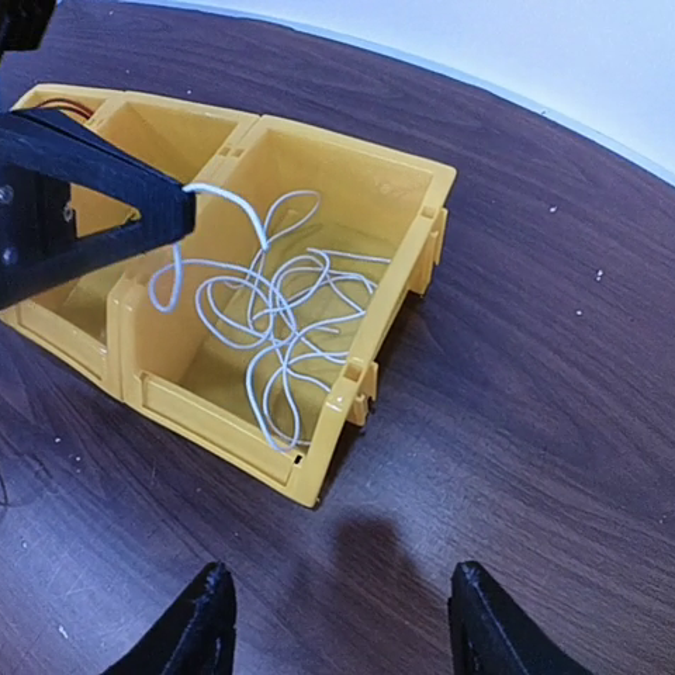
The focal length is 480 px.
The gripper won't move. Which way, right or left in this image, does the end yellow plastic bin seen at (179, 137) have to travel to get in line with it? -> right
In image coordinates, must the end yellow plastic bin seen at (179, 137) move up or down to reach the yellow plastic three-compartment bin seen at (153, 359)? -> down
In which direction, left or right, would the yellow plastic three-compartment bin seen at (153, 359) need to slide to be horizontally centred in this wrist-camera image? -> right
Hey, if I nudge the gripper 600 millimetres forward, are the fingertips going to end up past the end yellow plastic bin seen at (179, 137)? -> yep
